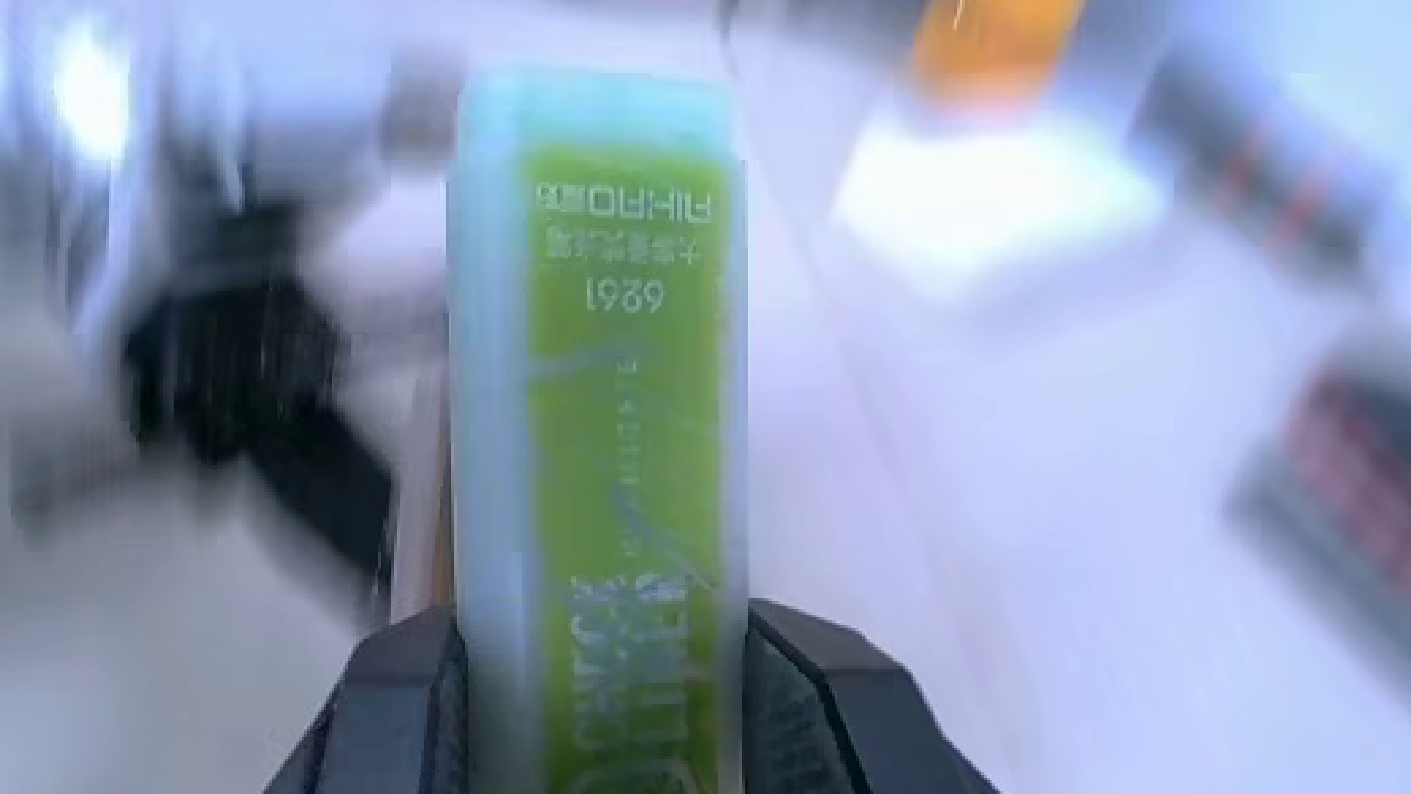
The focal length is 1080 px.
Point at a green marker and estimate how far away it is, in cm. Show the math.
Position in the image: (599, 213)
Edge pixels: (466, 639), (741, 636)
Size in pixels = √((741 - 466)² + (639 - 636)²) = 275 px
Physical size ≈ 2.4 cm
Depth = focal length · physical size / size in pixels = 1080 · 2.4 / 275 = 9.4 cm
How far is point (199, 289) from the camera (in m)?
0.227
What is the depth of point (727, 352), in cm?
9.4
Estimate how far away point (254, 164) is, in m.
0.211
